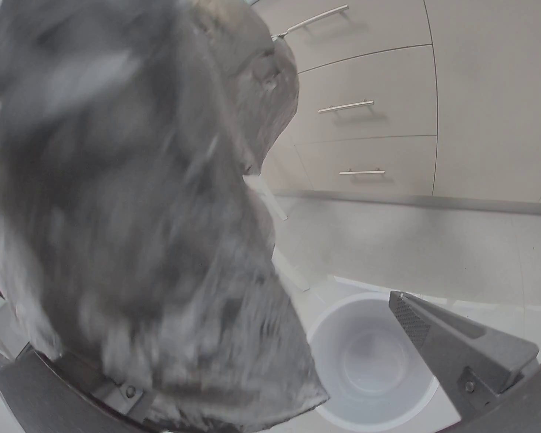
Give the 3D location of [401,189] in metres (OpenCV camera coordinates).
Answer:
(0.429, -0.082, 0.534)

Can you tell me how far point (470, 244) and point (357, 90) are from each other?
1.942 feet

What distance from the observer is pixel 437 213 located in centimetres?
53.8

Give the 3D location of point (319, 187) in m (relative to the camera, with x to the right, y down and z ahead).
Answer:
(0.197, -0.117, 0.746)

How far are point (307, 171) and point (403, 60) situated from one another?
0.493m

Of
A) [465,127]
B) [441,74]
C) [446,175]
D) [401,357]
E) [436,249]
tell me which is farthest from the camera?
[436,249]

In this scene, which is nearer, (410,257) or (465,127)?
(465,127)

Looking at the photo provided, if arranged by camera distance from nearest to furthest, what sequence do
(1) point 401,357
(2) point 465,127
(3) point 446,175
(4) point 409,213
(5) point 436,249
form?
(2) point 465,127 → (1) point 401,357 → (3) point 446,175 → (5) point 436,249 → (4) point 409,213

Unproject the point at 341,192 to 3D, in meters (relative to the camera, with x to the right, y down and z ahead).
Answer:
(0.306, -0.102, 0.787)

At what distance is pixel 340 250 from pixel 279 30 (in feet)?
2.321

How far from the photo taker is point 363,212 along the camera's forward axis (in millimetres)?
719

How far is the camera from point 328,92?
422 mm

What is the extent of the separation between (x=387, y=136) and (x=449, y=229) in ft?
1.305

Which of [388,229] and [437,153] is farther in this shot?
[388,229]

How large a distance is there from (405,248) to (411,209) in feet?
0.575

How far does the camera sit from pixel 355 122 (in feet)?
1.483

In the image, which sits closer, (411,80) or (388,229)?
(411,80)

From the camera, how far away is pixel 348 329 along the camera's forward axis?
0.388 meters

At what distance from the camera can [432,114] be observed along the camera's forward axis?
0.312 m

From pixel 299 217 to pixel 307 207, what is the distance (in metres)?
0.063

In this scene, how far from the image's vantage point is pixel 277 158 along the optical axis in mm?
738

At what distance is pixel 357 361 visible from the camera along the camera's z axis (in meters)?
0.405

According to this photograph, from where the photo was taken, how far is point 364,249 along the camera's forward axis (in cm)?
61.7
